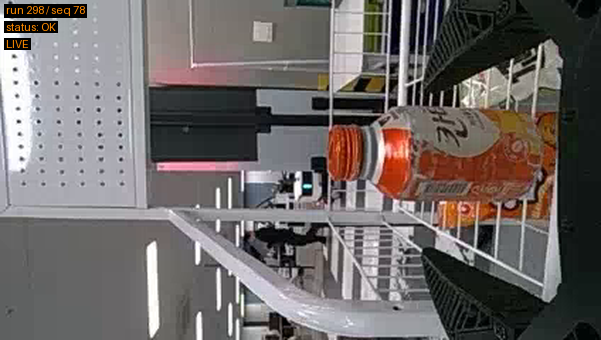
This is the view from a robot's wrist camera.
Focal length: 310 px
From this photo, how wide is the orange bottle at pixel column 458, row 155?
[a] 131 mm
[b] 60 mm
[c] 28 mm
b
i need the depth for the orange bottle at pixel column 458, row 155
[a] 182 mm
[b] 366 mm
a
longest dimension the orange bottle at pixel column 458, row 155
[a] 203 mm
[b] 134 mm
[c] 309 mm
b
